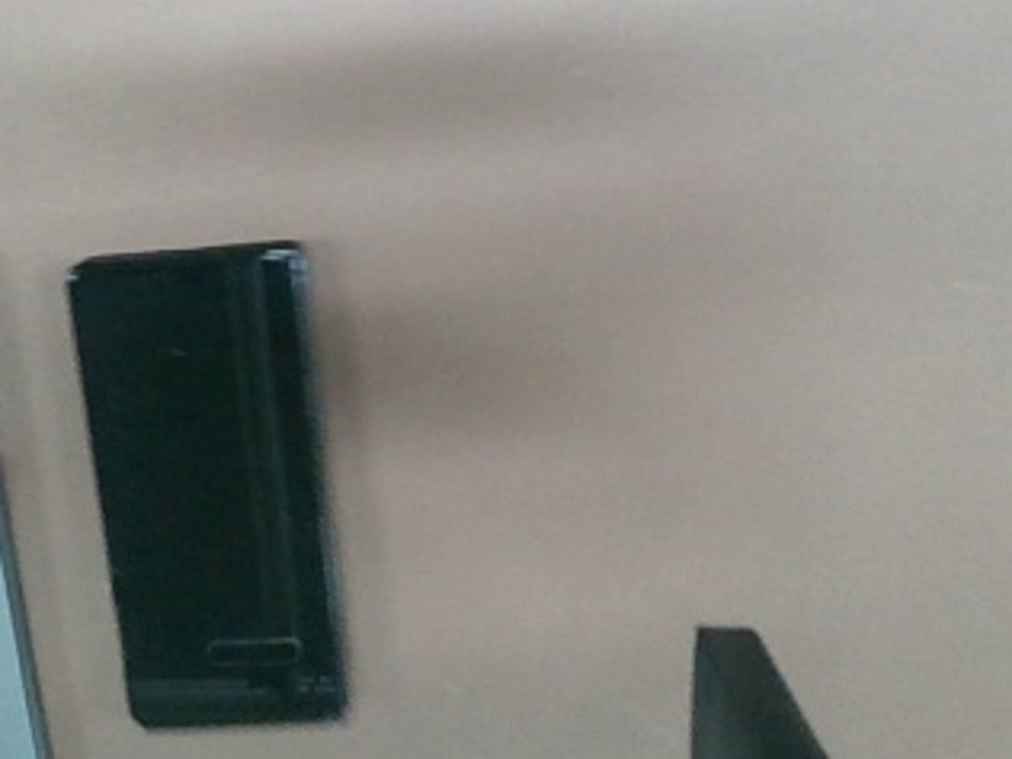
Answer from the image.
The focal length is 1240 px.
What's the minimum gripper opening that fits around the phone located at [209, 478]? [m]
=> 0.070
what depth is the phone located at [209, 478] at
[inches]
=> 15.0
